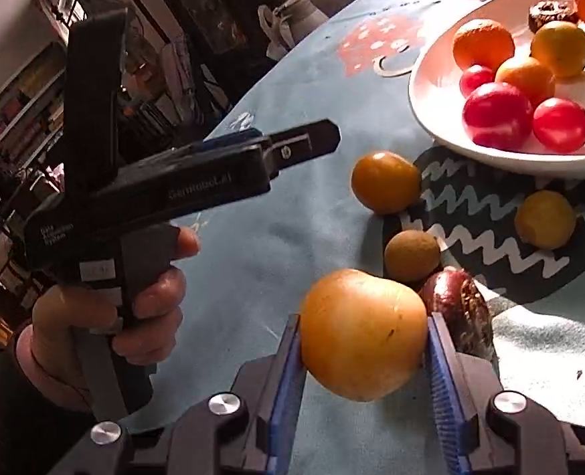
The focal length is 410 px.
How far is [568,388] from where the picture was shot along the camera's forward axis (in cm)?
12.0

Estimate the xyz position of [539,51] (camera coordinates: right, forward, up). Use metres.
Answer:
(0.151, 0.205, 0.118)

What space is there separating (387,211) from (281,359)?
0.155m

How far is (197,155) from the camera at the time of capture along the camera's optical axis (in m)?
0.176

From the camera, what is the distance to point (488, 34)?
0.750 ft

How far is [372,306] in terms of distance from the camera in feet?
0.360

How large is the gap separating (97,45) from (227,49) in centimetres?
181.4

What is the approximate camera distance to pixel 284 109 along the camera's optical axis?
45.2 cm

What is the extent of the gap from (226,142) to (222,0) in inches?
64.78

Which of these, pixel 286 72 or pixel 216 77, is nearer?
pixel 286 72

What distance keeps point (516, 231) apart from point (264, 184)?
12.3 centimetres

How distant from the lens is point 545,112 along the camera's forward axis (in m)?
0.170

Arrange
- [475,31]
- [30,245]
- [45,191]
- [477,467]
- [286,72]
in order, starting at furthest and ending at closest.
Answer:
[45,191]
[286,72]
[475,31]
[30,245]
[477,467]

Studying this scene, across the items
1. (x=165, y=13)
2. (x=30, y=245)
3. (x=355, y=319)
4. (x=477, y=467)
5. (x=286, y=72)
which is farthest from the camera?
(x=165, y=13)

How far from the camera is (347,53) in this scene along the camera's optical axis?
45.3 cm

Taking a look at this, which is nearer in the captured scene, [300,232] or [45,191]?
[300,232]

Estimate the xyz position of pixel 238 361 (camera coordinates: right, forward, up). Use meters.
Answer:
(-0.035, 0.243, -0.075)

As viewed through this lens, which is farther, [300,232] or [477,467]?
[300,232]

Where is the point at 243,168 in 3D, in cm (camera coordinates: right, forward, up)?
(-2.0, 16.1, 2.7)

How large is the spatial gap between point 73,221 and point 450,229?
0.187 metres

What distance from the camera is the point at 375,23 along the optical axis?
1.551 ft

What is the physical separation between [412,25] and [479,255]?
13.77 inches

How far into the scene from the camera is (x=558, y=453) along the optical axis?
0.054 metres
